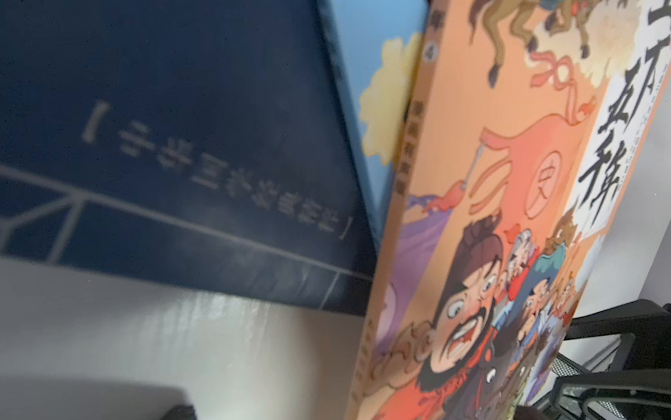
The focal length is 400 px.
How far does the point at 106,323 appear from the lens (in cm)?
7.7

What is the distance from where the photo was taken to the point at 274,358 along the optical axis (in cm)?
10.8

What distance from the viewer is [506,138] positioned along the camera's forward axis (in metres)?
0.095

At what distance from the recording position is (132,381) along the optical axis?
0.084m

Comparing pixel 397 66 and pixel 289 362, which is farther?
pixel 289 362

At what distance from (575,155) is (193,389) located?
0.128 m

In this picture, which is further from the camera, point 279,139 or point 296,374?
point 296,374

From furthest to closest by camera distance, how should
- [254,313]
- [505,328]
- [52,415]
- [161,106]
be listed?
[505,328] → [254,313] → [52,415] → [161,106]

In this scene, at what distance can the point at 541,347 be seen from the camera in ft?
0.619

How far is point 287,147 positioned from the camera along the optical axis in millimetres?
69

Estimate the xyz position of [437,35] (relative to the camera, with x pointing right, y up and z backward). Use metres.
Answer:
(0.018, 0.029, -0.069)

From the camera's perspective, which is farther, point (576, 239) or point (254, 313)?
point (576, 239)

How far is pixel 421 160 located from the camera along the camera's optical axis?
0.256 feet

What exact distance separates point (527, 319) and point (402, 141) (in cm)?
11.7

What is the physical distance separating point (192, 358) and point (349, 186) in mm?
51

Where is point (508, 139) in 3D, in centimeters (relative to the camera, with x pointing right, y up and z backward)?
(4.2, 1.6, -9.5)

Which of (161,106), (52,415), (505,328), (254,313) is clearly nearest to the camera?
(161,106)

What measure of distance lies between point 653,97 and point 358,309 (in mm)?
155

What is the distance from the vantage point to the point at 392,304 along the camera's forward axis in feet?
0.298

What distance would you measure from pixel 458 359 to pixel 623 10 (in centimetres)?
10.8

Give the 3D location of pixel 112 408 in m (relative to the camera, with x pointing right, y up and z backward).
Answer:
(-0.045, -0.037, -0.083)

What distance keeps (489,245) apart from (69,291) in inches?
3.84

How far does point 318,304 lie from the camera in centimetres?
9.0
